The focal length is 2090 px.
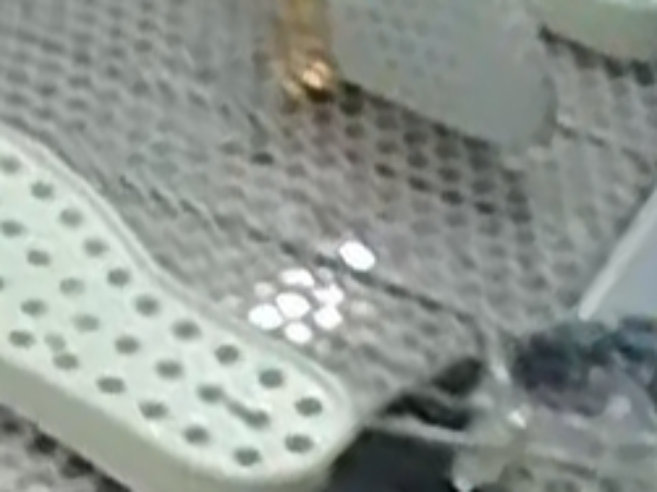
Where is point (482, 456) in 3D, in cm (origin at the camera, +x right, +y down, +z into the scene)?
(4.4, 6.0, 59.2)

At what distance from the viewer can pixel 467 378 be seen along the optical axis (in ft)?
2.029

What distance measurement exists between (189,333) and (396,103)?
0.572 feet

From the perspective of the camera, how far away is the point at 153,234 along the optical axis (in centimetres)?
79.2

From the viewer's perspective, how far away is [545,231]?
0.820 m

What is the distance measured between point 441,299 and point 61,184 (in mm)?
149

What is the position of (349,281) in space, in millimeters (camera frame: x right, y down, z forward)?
(8, 13, 794)

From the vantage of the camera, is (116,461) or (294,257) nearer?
(116,461)

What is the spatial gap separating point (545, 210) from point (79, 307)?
0.655 feet

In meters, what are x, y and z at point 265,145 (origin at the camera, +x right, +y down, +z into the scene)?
(-0.025, -0.041, 0.844)

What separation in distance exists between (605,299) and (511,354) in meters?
0.167

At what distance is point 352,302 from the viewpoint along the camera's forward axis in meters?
0.785

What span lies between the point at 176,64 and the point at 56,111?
59 millimetres

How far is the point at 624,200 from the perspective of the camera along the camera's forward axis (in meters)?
0.828

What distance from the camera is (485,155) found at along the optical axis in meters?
0.846

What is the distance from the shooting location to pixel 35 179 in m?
0.788

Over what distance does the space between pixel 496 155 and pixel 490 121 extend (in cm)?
1.4

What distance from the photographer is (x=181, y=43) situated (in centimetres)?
89.3

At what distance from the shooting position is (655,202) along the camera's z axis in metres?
0.823
